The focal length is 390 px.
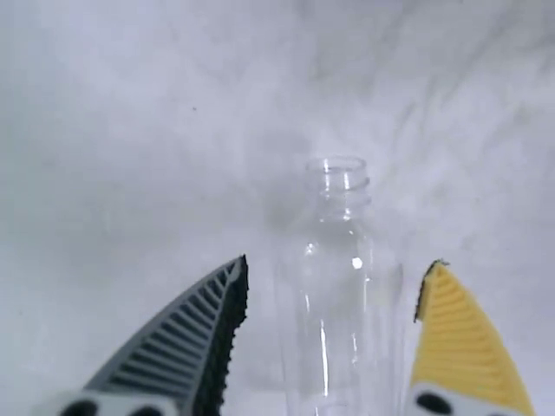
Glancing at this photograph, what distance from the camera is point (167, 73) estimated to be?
0.130 m

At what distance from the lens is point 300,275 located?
0.497ft

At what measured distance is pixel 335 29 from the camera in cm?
12.5

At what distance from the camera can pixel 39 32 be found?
0.128m

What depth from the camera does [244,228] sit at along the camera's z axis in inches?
5.79

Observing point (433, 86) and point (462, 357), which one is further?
point (433, 86)

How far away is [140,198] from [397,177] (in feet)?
0.307

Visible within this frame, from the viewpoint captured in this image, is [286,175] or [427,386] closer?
[427,386]

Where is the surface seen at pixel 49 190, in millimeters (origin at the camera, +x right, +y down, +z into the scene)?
(-84, -7, 145)

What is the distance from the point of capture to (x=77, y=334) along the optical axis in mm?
165

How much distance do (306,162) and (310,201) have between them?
14 mm

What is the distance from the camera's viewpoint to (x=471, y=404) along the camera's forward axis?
72 millimetres

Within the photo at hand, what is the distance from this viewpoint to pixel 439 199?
5.62 inches

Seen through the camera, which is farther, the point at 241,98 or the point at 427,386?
the point at 241,98

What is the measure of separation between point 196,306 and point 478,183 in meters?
0.107

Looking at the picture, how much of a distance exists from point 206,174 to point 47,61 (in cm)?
6.4

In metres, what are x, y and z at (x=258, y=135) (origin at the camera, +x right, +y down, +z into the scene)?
(-0.007, -0.026, 0.136)

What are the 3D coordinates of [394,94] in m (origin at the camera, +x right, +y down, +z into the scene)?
(0.039, -0.039, 0.132)

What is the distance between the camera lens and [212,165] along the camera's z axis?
14.0 centimetres

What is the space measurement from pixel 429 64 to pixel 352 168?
0.041 meters

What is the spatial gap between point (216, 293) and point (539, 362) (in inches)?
5.78
